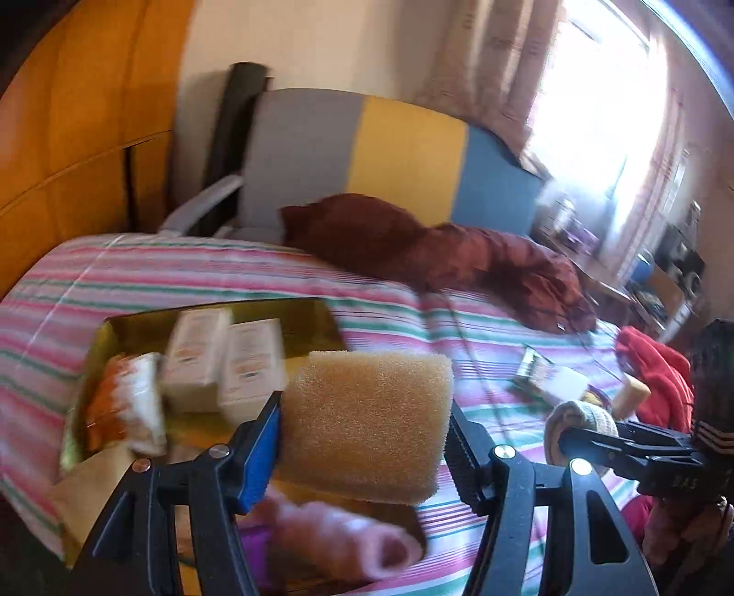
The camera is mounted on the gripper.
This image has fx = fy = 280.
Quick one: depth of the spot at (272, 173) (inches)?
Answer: It's 33 in away.
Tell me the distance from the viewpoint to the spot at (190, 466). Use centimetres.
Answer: Its depth is about 6 cm.
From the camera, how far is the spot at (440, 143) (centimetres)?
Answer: 81 cm from the camera.
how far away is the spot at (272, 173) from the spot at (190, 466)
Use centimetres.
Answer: About 98 cm.
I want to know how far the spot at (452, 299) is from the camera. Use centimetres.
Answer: 46 cm.
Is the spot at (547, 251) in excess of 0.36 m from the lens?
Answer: Yes.
